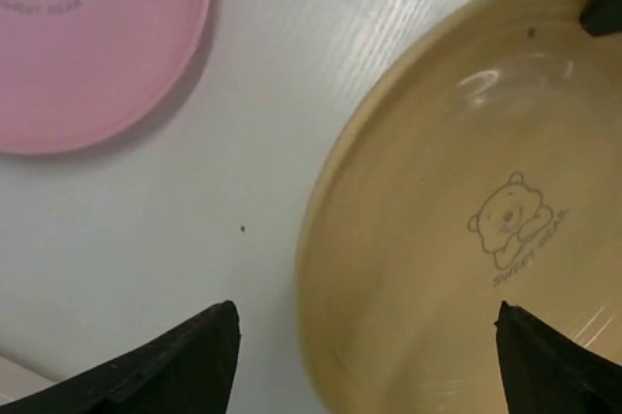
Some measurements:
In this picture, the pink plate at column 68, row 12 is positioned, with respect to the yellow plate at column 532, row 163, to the left.
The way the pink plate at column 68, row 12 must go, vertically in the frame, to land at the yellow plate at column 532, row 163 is down.
